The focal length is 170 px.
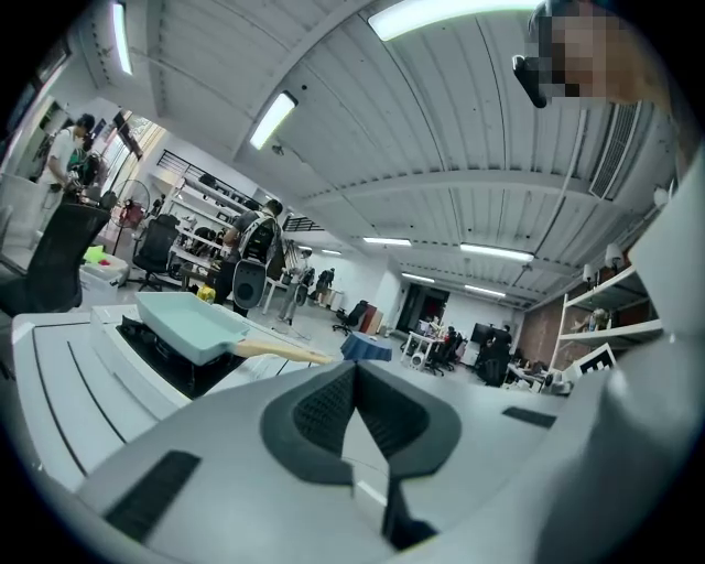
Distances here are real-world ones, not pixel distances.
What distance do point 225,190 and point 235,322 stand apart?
11.437 feet

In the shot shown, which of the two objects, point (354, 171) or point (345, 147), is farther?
point (354, 171)

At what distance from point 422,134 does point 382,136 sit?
1.531ft

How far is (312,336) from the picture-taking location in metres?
3.145

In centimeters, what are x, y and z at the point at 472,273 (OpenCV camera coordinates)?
(335.2, -22.0, 410.3)

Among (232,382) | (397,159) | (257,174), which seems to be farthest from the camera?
(257,174)

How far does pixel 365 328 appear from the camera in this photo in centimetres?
475.5

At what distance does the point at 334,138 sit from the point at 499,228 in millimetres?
2856

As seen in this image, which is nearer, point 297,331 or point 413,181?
point 413,181

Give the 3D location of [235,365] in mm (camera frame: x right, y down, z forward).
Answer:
(-220, 157, 254)

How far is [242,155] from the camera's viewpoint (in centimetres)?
256.1

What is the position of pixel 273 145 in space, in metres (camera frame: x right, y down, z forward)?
(-1.062, -1.828, 1.747)

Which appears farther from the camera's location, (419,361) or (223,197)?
(419,361)

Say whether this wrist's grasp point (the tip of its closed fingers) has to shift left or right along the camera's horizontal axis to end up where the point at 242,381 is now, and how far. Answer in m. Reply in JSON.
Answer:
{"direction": "left", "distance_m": 0.197}

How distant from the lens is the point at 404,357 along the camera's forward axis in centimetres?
373.7

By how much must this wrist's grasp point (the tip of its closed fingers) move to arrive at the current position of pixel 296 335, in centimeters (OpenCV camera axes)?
(-102.4, 92.8, 275.3)

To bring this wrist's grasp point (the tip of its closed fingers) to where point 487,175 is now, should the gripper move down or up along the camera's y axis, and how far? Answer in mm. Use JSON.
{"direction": "up", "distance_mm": 1240}

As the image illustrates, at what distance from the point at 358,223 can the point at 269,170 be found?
2.401m

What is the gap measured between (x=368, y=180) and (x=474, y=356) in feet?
18.956

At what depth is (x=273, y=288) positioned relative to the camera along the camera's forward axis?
3207 mm

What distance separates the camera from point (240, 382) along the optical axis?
0.224 meters

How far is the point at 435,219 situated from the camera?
9.065 ft

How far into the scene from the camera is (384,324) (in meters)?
5.019

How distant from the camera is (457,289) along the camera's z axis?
456.5 cm

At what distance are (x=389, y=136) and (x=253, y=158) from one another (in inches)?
108.69

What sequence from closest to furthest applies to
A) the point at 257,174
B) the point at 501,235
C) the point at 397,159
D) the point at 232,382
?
the point at 232,382
the point at 397,159
the point at 501,235
the point at 257,174

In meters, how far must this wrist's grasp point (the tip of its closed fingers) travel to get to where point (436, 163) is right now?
2.393
